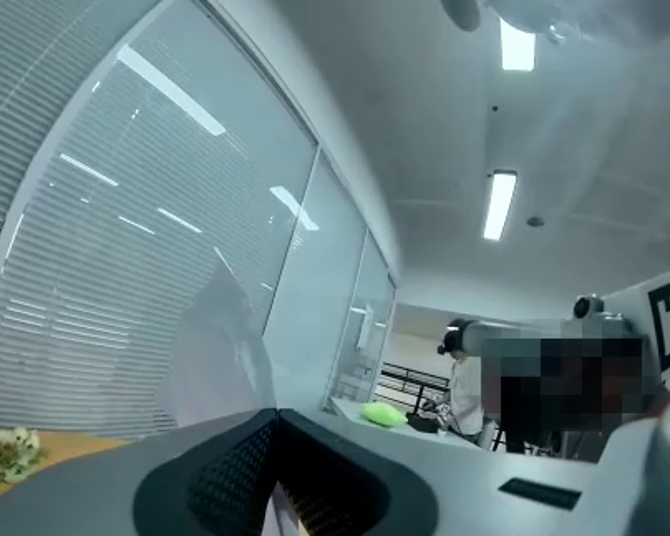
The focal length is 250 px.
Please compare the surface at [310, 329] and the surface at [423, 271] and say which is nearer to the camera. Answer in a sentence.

Looking at the surface at [310, 329] and the surface at [423, 271], what sits nearer the lens is the surface at [310, 329].

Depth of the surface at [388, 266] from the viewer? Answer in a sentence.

The picture puts the surface at [388, 266] at a depth of 3.36 m.

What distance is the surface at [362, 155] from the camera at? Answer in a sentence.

From where the picture was taken, the surface at [362, 155] is about 2.38 m away.

